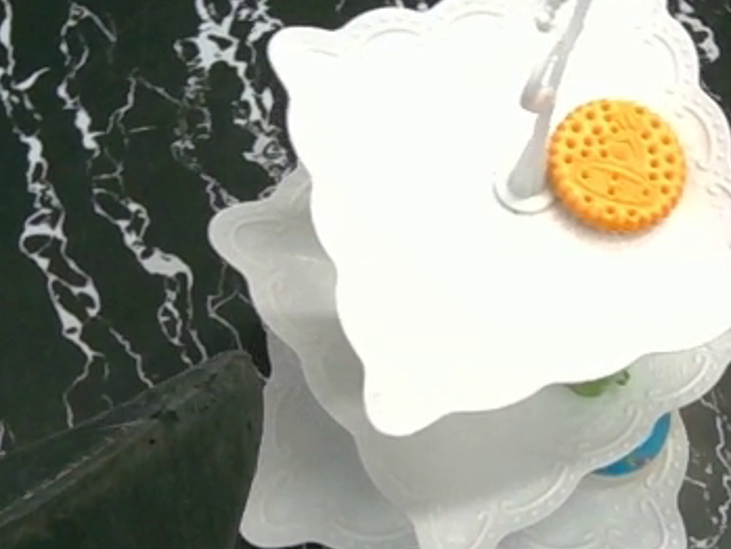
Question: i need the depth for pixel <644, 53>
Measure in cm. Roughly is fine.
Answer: ~31 centimetres

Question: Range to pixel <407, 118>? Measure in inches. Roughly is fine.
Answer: ~12 inches

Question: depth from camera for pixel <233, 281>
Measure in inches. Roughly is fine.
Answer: ~23 inches

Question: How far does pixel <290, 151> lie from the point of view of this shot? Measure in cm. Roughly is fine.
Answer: ~60 centimetres

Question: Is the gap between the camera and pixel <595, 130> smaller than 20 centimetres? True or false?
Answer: false

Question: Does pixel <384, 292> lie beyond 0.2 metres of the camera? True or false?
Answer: true

